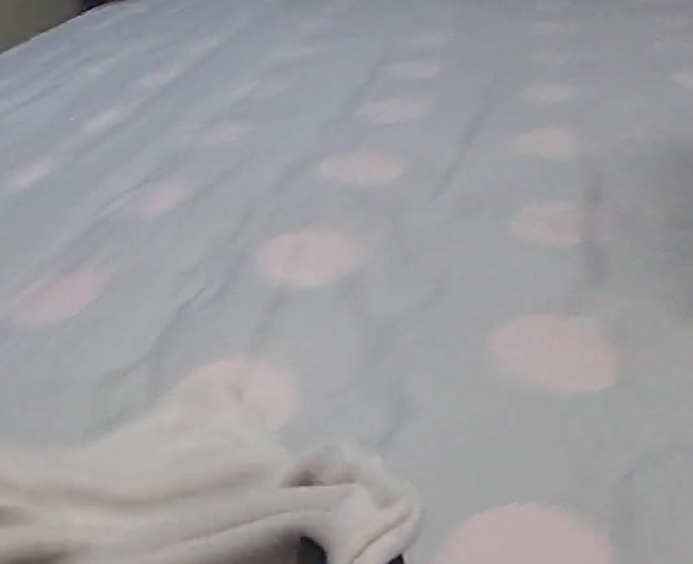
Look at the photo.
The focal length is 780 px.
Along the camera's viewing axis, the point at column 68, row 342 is 0.467m out.
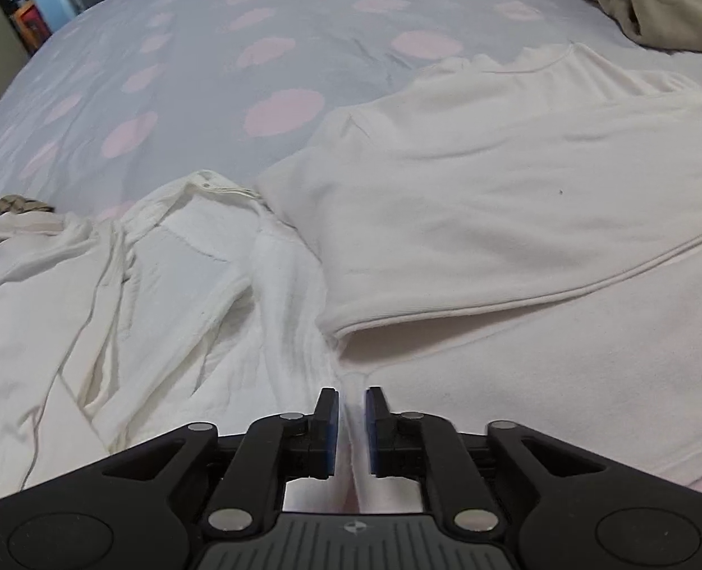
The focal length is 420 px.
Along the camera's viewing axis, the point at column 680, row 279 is 0.203m out.
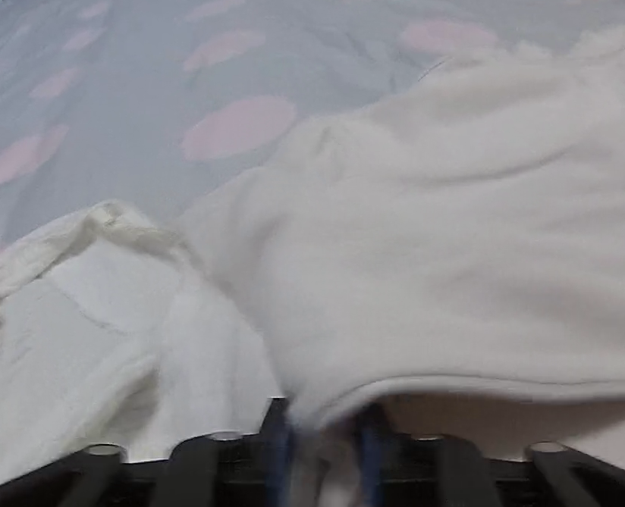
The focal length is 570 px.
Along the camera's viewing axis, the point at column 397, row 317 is 0.157m out.
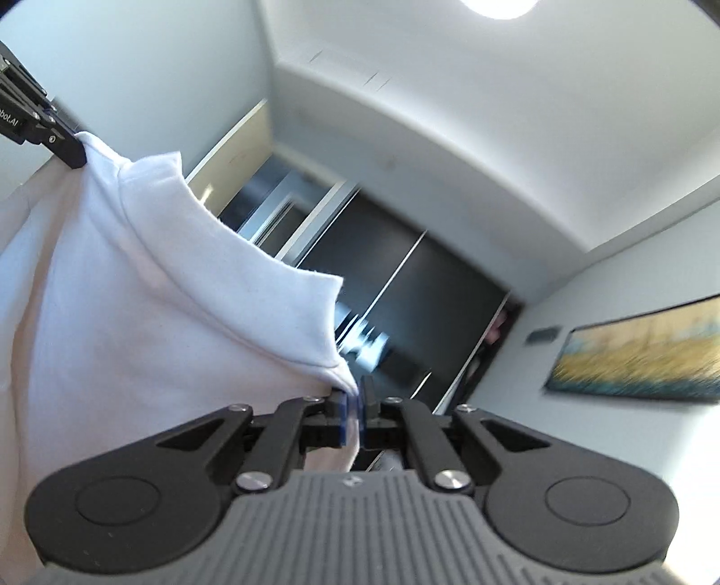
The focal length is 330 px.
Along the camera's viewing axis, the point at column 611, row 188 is 1.477m out.
